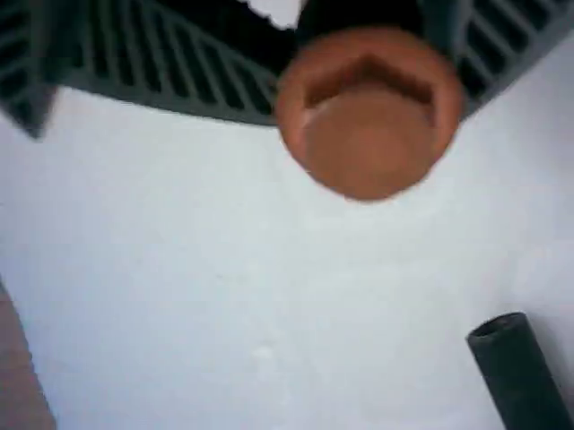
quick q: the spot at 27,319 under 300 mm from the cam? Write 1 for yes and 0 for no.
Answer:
1
